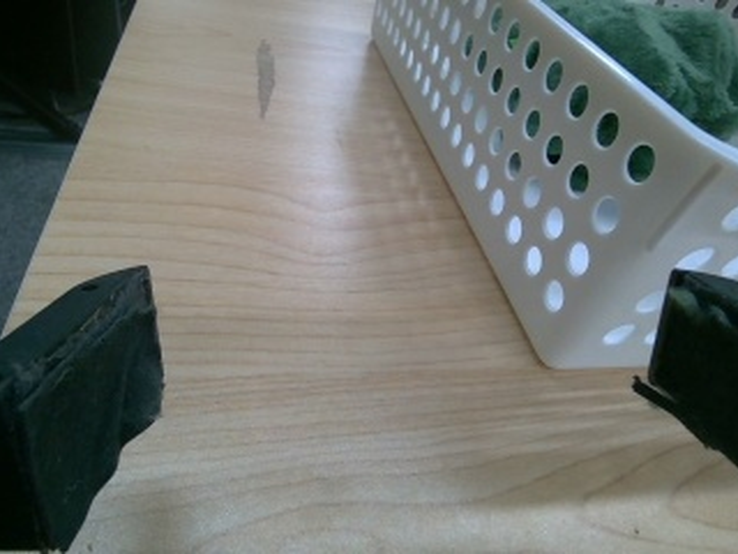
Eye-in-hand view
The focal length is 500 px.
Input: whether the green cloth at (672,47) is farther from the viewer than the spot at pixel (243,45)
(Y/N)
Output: N
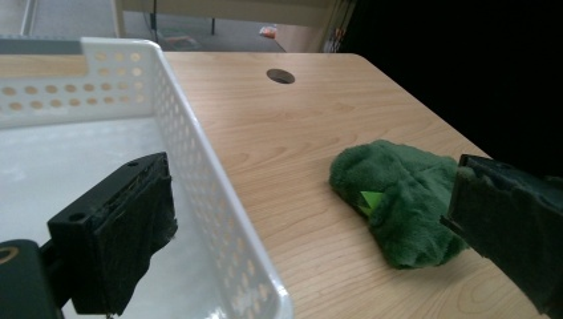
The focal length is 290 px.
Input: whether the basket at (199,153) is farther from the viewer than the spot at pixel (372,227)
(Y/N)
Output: N
